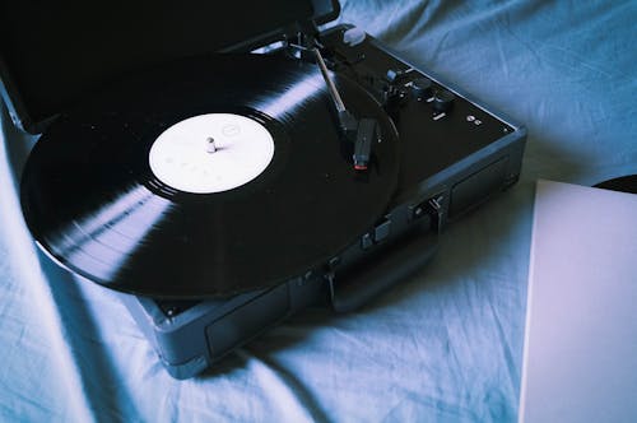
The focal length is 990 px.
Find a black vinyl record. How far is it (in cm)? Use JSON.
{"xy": [218, 226], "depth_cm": 74.0}
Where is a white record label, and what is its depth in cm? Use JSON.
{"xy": [212, 153], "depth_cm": 82.3}
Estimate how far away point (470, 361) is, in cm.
77.6
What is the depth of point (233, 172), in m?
0.800
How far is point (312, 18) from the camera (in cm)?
97.9
